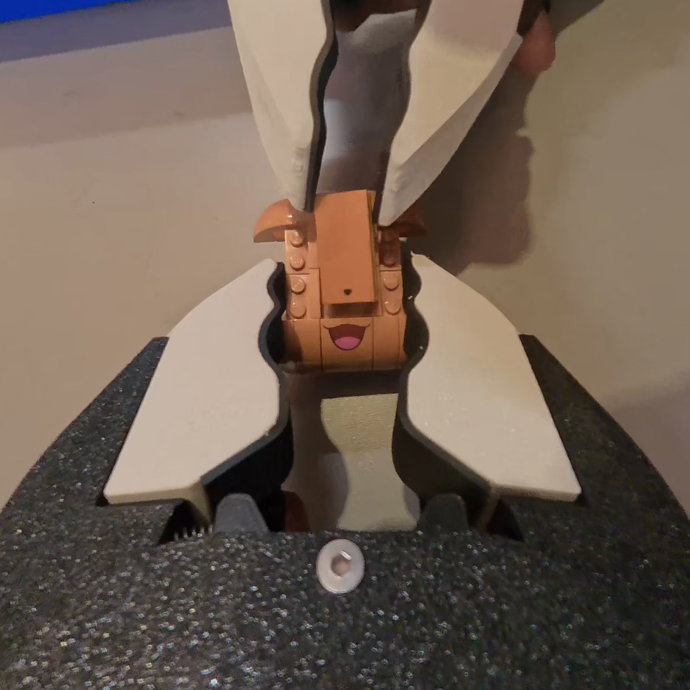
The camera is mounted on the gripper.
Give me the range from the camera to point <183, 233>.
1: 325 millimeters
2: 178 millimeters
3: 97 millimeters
2

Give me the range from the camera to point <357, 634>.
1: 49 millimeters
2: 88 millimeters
1

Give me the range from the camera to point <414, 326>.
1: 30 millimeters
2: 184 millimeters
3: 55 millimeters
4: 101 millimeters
4

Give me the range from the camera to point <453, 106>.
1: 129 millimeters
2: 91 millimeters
2

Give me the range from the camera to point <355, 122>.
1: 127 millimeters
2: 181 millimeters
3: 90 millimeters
2

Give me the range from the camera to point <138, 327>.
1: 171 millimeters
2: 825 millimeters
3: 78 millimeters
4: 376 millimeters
1

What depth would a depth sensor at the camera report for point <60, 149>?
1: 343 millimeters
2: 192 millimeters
2

